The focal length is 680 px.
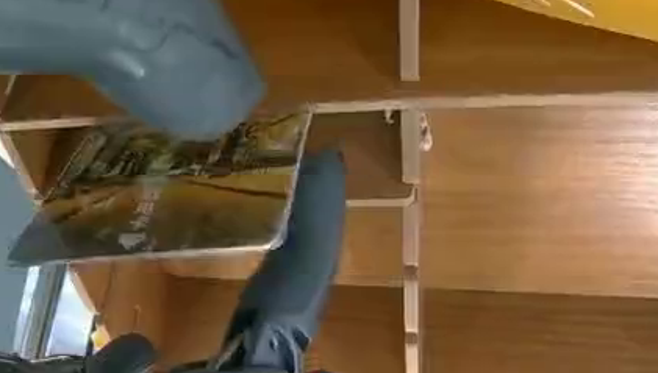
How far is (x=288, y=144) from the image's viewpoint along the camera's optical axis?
118 mm

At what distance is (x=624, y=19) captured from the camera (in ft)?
0.362

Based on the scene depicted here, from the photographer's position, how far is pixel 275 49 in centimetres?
13.2

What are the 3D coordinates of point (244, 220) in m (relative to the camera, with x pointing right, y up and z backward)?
(-0.013, -0.005, -0.106)

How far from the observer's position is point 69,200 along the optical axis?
11.8cm

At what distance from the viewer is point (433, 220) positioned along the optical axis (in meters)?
0.208

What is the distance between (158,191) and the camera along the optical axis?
115 millimetres

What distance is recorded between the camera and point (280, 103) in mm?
124

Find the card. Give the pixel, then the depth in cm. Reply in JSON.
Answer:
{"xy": [169, 188], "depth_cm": 11.5}

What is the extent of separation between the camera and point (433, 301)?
227 mm

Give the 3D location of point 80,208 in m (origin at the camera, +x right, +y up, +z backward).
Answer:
(-0.044, -0.004, -0.115)
